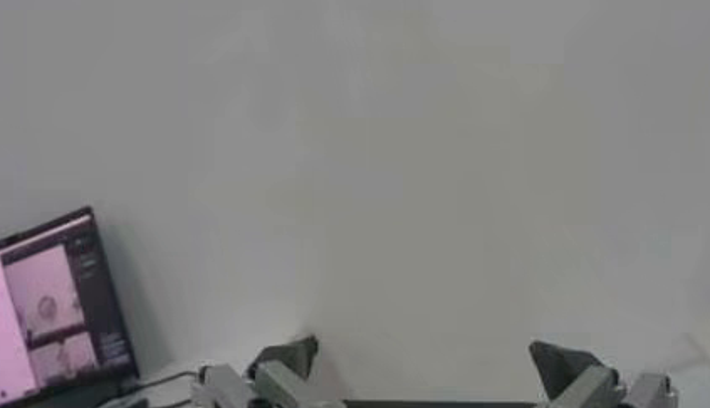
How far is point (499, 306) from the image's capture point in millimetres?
702

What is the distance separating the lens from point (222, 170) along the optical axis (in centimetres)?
77.6

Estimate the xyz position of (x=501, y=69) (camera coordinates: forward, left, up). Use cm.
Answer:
(66.3, -17.9, 16.3)

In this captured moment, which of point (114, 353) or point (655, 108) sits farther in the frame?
point (114, 353)

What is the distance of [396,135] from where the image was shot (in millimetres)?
707

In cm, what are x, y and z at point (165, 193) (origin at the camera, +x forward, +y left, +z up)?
(80.4, 26.4, 1.4)

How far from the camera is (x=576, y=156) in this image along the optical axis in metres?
0.653

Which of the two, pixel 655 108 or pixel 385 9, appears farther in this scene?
pixel 385 9

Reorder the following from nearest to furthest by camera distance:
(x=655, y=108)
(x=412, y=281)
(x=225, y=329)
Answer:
(x=655, y=108)
(x=412, y=281)
(x=225, y=329)

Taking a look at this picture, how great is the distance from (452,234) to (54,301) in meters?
0.589

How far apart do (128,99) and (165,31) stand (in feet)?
0.361

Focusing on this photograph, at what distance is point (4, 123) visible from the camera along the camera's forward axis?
0.860m

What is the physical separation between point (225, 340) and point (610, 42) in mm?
645

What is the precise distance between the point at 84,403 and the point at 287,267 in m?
0.325

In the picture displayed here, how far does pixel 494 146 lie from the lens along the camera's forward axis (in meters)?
0.677

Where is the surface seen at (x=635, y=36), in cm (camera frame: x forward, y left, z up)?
(61.7, -32.7, 19.6)

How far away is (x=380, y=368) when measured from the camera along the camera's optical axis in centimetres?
75.5

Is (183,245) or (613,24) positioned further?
(183,245)

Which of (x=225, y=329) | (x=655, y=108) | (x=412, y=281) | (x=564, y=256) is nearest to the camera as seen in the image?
(x=655, y=108)

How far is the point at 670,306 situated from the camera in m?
0.646

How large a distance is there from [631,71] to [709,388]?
0.377m

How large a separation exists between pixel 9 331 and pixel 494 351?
2.369ft

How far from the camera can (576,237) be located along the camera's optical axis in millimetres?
665
